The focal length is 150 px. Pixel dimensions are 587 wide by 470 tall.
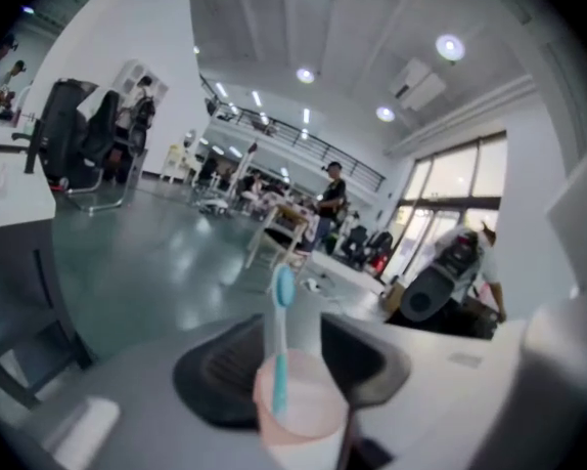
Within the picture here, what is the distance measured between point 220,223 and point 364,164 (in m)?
5.55

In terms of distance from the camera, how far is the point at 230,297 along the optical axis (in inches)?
35.66

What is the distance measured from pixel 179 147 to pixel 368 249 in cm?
561.4

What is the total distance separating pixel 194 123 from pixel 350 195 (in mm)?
5707

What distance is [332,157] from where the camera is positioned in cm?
534.0

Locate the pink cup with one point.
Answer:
(301,416)

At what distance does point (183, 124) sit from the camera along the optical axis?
8.901 ft

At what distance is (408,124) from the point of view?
3.67 meters

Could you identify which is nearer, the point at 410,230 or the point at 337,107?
the point at 410,230

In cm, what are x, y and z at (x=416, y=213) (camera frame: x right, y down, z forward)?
(342.6, -61.4, 362.2)

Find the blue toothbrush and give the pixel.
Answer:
(279, 344)

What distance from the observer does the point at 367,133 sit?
495.2cm

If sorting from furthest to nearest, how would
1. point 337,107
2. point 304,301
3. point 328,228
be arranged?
point 337,107
point 328,228
point 304,301

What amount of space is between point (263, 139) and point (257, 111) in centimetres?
147.6

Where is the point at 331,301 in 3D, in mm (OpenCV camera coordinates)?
(411, 709, 1537)

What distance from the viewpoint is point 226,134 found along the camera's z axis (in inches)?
197.03

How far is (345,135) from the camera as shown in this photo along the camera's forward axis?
5.06m

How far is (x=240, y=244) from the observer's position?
1.84 meters

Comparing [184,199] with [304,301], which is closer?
[304,301]
